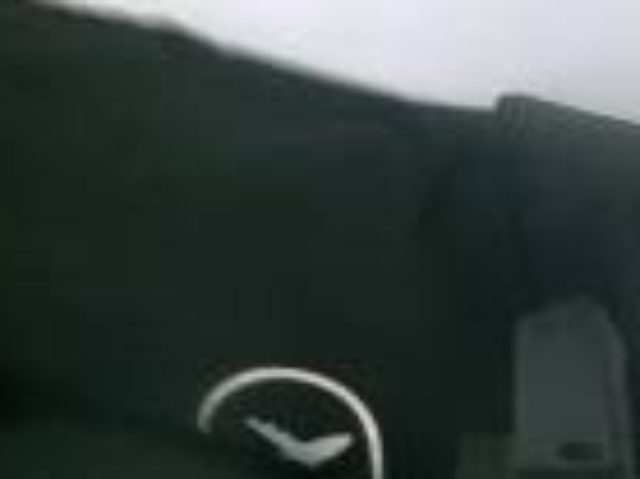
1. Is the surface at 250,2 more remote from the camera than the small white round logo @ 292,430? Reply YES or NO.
YES
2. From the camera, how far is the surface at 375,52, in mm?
175 millimeters, roughly.
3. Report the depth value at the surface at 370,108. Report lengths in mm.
Somewhere near 166 millimeters.
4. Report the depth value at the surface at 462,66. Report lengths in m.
Approximately 0.166 meters.
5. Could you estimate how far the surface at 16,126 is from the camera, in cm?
About 19.2 centimeters.
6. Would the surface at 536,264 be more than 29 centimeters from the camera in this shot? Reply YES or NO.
NO
